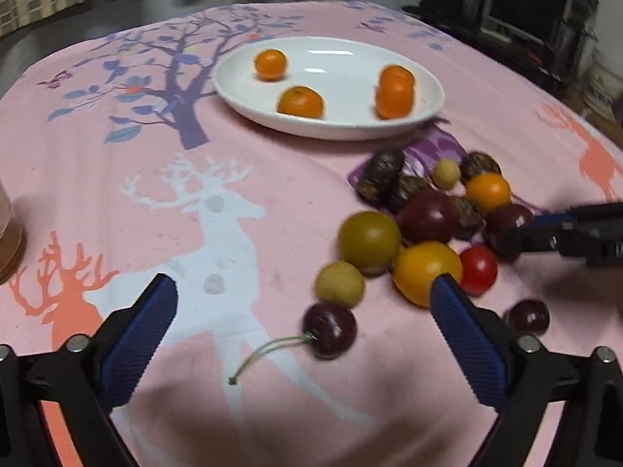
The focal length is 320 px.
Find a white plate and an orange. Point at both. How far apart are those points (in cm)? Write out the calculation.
White plate: pixel (342, 70), depth ≈ 39.7 cm
Orange: pixel (299, 101), depth ≈ 26.6 cm
Offset across the image ≈ 9.8 cm
Depth offset = 39.7 - 26.6 = 13.1 cm
Straight-line distance = √(offset across the image² + depth offset²) = √(9.8² + 13.1²) = 16.4 cm
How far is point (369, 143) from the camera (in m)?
0.282
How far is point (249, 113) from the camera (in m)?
0.262
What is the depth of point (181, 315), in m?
0.159
